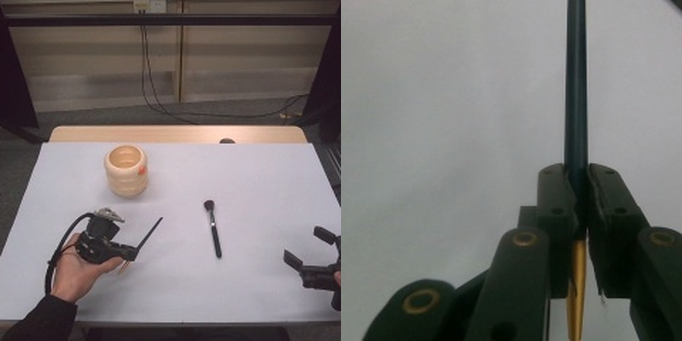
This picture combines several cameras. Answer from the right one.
the thin dark pencil at (575, 93) range from camera - 9 centimeters
depth to the spot at (343, 110) - 15 centimeters
the spot at (368, 251) distance from viewpoint - 13 centimeters
the spot at (458, 268) camera distance - 13 centimeters
the spot at (630, 281) camera depth - 7 centimeters
depth at the spot at (654, 68) - 18 centimeters
